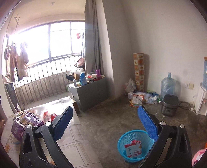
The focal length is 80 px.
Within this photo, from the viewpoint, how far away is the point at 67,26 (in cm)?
193.2

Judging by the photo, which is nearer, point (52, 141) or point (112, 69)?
point (52, 141)

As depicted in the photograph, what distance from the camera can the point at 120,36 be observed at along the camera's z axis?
128.9 centimetres

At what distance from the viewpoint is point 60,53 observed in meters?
2.073

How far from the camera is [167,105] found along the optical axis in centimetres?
71.2

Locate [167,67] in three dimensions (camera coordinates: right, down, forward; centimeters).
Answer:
(103.3, -29.7, 103.0)

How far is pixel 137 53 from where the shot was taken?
1.213 meters

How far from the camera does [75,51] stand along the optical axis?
2.348m

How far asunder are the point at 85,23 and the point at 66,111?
1.678m

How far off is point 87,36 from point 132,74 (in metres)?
1.188

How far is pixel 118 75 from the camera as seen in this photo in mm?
1410

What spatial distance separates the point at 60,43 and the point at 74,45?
1.667 feet

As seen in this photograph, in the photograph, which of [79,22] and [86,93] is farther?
[79,22]

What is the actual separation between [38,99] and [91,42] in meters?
2.210

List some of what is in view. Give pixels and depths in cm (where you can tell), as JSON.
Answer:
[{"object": "blue mesh basket", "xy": [130, 138]}, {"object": "grey cabinet", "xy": [90, 93], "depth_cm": 122.1}, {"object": "black cooker", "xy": [169, 106], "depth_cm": 69.2}, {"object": "water jug", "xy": [167, 86]}]

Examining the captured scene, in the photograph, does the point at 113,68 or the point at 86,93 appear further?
the point at 113,68

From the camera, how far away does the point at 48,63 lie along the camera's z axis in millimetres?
1780

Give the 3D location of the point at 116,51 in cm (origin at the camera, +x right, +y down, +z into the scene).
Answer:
(18.9, -59.9, 129.7)
